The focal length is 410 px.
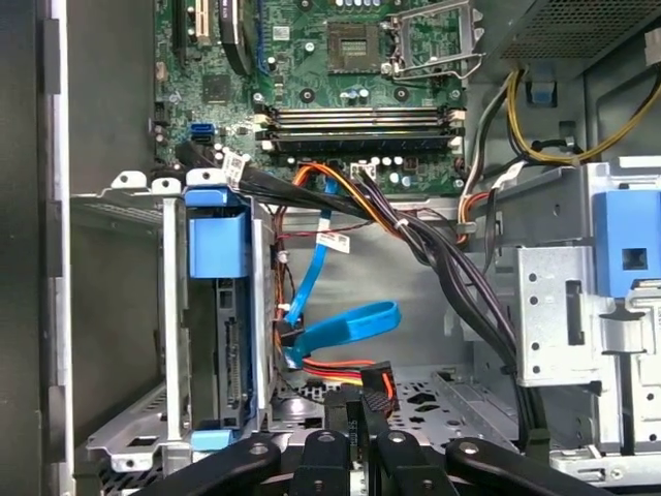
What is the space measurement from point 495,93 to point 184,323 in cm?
30.1

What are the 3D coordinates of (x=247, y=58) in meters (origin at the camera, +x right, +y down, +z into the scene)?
(-0.057, -0.138, 0.289)

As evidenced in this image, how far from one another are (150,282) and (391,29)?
0.898 ft

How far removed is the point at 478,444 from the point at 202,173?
0.481 feet

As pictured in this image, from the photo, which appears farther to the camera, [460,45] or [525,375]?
[460,45]

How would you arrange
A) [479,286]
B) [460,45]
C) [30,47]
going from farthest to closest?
1. [460,45]
2. [479,286]
3. [30,47]

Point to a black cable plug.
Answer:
[367, 380]

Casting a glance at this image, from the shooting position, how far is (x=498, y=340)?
0.210 meters

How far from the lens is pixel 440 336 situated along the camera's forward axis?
0.339m

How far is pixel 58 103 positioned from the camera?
0.554 ft

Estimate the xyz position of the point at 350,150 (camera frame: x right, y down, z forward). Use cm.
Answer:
(1.7, -7.8, 31.2)

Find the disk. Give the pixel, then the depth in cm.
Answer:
(222, 351), 18.3 cm

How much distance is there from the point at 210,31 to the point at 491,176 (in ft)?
0.817

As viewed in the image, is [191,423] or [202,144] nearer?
[191,423]

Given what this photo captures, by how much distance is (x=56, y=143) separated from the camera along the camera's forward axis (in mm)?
168

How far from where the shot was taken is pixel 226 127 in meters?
0.321

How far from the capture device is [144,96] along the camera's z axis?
29.8 centimetres

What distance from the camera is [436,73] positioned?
0.313 meters

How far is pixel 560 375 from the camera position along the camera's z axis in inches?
6.95

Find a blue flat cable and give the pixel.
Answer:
(342, 326)
